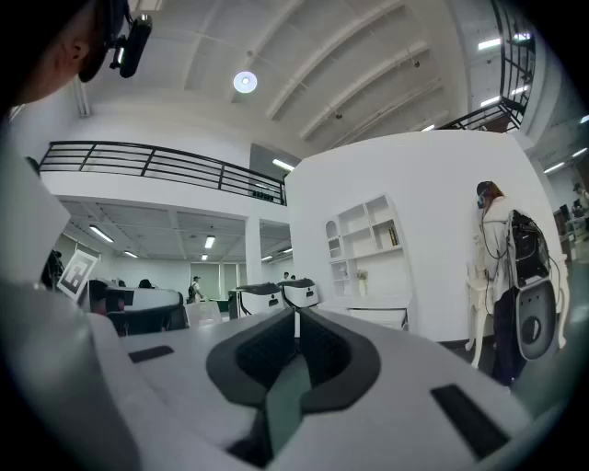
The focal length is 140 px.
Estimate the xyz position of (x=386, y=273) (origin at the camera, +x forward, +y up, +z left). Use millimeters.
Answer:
(1540, -437, -1103)

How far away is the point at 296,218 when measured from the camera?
9.857ft

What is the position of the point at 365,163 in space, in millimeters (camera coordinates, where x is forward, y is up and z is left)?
(1848, 1155, -1041)

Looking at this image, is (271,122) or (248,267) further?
(271,122)

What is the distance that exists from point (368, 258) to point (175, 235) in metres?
4.597

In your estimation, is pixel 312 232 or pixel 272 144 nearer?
pixel 312 232

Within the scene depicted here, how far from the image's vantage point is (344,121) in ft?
13.788

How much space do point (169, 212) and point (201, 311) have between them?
1.920m

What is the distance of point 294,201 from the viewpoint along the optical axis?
311.3cm

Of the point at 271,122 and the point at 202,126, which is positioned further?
the point at 271,122

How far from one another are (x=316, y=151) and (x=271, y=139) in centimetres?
229.6

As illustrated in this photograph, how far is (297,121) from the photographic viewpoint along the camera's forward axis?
4.366 m

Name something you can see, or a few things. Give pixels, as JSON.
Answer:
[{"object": "desk", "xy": [381, 316]}]

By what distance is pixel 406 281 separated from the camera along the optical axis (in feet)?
4.391

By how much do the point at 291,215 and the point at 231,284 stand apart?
4853mm

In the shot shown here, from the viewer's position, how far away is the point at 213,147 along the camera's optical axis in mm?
2874

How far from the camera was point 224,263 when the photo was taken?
19.739ft

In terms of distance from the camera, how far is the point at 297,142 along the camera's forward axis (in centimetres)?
487.3
